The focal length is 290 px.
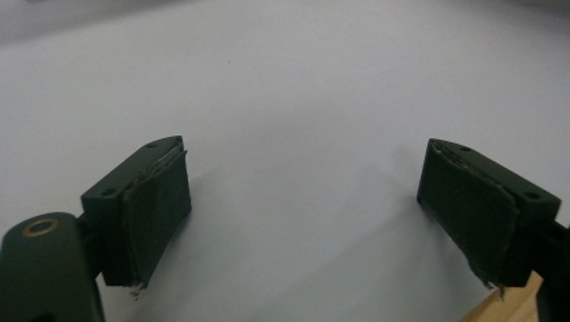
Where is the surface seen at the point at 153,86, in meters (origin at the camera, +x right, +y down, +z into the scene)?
(-0.061, -0.035, 0.134)

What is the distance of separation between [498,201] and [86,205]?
87mm

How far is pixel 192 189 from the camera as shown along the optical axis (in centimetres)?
10.6

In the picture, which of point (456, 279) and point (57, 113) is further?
point (57, 113)

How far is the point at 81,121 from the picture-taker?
0.399ft

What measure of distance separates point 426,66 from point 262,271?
128mm

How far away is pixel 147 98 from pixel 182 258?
7.6cm

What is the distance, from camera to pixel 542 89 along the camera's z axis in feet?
0.461

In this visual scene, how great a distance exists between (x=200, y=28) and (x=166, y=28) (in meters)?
0.019

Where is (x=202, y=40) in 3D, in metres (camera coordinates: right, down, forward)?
(-0.044, -0.064, 0.154)

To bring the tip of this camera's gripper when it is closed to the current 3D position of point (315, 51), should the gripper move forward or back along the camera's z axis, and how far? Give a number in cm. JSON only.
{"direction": "forward", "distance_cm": 4.0}

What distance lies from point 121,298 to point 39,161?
2.61 inches

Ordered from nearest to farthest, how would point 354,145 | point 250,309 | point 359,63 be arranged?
point 250,309 < point 354,145 < point 359,63

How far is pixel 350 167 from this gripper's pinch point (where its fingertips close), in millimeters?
15

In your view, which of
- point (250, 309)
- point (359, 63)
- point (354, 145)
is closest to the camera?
point (250, 309)

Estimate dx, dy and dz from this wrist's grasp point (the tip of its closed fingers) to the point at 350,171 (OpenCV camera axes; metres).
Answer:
(0.015, 0.002, 0.000)

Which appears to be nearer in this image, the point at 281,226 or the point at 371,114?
the point at 281,226

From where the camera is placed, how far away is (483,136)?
12.3cm

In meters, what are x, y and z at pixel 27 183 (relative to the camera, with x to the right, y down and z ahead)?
(-0.094, 0.008, 0.105)

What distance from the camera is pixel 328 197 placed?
0.345 feet

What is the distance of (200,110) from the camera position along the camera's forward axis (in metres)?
0.127

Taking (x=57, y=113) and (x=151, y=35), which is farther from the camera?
(x=151, y=35)

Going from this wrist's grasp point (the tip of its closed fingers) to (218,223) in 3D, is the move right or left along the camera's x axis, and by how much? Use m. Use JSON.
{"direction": "left", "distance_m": 0.032}

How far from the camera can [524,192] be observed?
5.9cm

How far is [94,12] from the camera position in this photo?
16.6 centimetres

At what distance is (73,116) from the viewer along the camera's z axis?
0.123 meters

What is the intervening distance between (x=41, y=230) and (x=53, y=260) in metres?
0.013
